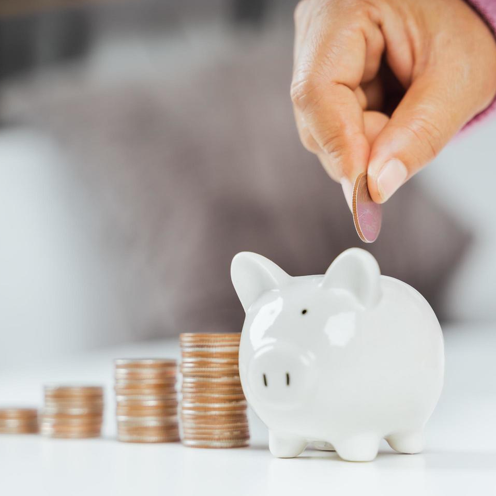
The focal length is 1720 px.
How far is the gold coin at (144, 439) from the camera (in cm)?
63.9
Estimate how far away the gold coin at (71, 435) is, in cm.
66.3
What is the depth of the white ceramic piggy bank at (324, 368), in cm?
57.8
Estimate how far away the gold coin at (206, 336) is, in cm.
61.9
